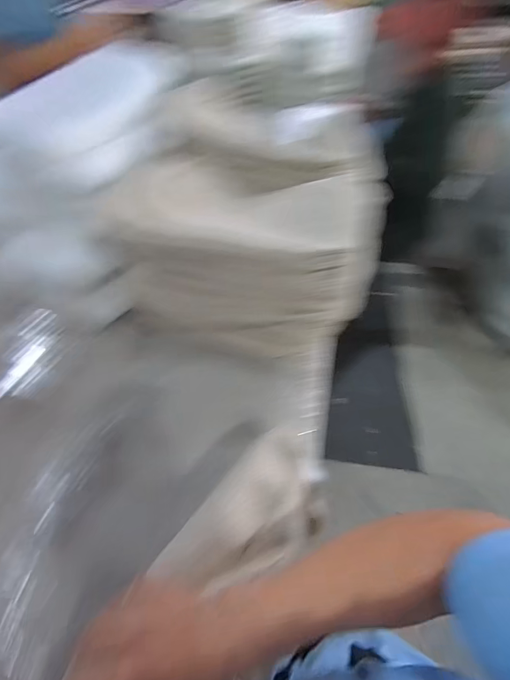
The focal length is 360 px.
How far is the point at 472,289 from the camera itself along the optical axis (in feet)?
5.727

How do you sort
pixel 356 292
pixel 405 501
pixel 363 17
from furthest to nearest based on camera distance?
pixel 363 17 → pixel 405 501 → pixel 356 292

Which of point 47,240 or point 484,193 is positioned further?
point 484,193

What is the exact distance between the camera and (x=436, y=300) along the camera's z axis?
1.827 metres

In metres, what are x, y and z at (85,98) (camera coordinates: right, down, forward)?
(-0.385, -0.549, 0.812)

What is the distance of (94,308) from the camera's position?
2.949 ft

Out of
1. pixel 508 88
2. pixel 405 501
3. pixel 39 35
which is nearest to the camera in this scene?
pixel 405 501

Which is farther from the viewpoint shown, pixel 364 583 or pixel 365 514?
pixel 365 514

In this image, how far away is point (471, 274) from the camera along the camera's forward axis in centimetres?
170.6

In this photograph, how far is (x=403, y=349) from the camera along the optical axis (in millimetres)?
1689

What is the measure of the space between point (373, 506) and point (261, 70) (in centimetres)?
196.0

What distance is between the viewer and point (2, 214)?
2.399 ft

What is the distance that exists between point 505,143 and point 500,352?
0.956 m

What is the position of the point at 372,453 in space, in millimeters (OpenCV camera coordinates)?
(504, 490, 1540)

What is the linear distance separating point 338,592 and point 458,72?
239.7 centimetres

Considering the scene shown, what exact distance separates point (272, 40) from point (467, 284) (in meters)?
1.582

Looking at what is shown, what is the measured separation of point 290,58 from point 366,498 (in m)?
2.083

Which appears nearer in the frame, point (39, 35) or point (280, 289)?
point (280, 289)

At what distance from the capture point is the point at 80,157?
77.3 cm

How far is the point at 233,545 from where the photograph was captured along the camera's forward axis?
44.0cm

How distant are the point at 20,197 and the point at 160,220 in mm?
345

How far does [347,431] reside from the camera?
1.625m

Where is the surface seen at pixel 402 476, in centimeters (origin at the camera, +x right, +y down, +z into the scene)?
(55.6, 51.4, 134.8)
